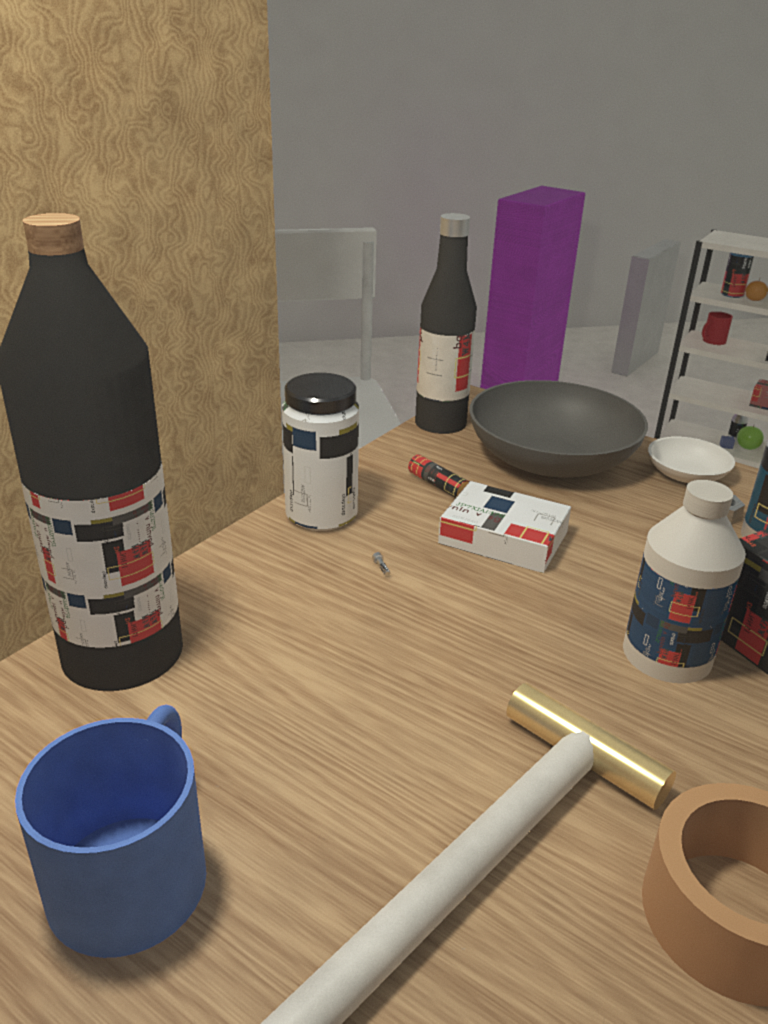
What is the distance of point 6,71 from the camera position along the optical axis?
82.1 cm

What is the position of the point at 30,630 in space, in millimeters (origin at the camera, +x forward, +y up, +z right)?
(1067, -147, -439)

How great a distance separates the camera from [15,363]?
1.594 ft

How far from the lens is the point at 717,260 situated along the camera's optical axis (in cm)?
409.9

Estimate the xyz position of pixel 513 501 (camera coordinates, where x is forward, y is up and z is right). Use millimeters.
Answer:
(788, 10, 119)

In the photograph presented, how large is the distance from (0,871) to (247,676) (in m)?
0.20

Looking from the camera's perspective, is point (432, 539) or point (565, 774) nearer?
point (565, 774)

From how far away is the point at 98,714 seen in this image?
583 millimetres

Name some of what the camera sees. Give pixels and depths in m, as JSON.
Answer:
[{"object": "jar", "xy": [320, 450], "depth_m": 0.739}, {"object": "mug", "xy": [109, 806], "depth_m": 0.496}]

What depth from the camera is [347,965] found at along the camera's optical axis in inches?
16.23

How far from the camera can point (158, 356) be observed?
1093mm

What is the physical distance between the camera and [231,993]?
0.42 meters

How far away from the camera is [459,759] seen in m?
0.56

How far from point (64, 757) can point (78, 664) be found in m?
0.14

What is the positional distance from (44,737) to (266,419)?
80.4 cm

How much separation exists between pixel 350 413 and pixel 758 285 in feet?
6.79

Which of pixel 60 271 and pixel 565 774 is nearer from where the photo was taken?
pixel 60 271

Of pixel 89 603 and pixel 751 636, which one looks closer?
pixel 89 603
